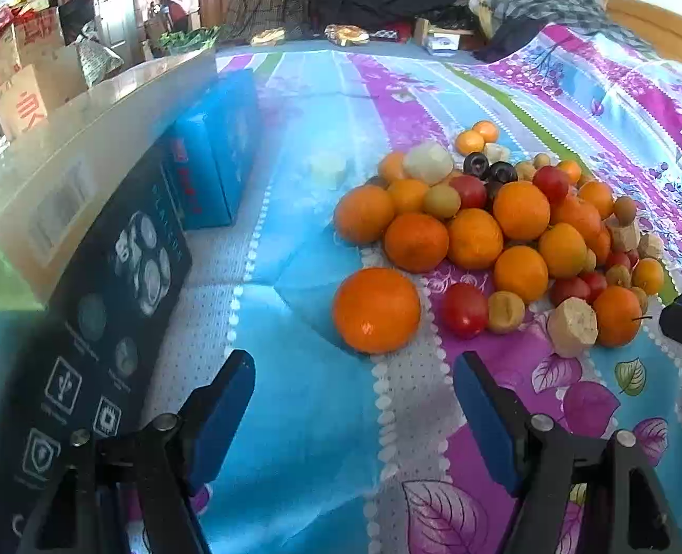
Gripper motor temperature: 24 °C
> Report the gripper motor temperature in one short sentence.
The gripper motor temperature is 24 °C.
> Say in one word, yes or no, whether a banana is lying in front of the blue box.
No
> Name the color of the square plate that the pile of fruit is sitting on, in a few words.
No plate; it's on patterned fabric.
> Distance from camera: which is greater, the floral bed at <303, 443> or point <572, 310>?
Point <572, 310>
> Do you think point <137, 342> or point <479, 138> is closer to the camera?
Point <137, 342>
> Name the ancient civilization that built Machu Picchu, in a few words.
The Inca civilization
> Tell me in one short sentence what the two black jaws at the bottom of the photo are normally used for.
They are used for gripping and picking up objects.
